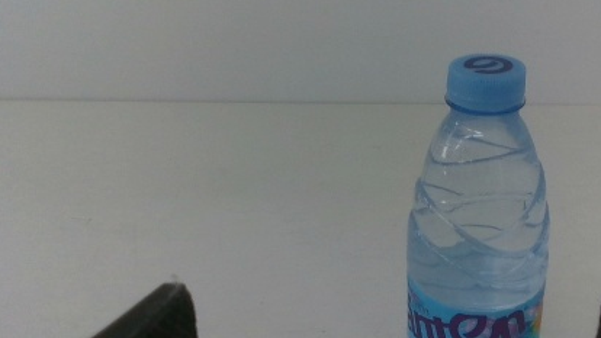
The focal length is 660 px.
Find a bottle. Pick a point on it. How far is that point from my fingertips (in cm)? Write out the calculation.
Where the fingertips would meet: at (398, 332), depth ≈ 11.9 cm
Bottle: at (479, 215), depth ≈ 26.4 cm
Ahead = object depth - fingertip depth = 26.4 - 11.9 = 14.5 cm
Right of the fingertips ≈ 4.1 cm
Down from the fingertips ≈ -0.8 cm
Straight-line distance = √(ahead² + right² + down²) = √(14.5² + 4.1² + (-0.8)²) = 15.1 cm
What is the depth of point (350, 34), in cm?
62.1
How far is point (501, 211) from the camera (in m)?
0.263
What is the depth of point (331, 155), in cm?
54.9
